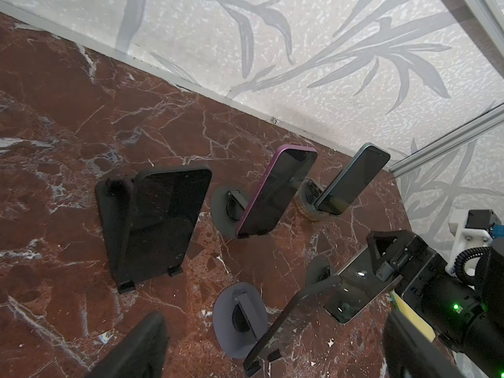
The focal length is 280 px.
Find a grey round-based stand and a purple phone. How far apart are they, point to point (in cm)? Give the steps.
Grey round-based stand: pixel (239, 309), depth ≈ 38.0 cm
Purple phone: pixel (292, 161), depth ≈ 35.1 cm
Offset across the image ≈ 19.9 cm
Depth offset = 38.0 - 35.1 = 2.9 cm
Distance = √(offset across the image² + depth offset²) = √(19.9² + 2.9²) = 20.1 cm
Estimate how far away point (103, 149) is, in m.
0.37
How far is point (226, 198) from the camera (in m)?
0.45
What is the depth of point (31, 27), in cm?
37.6
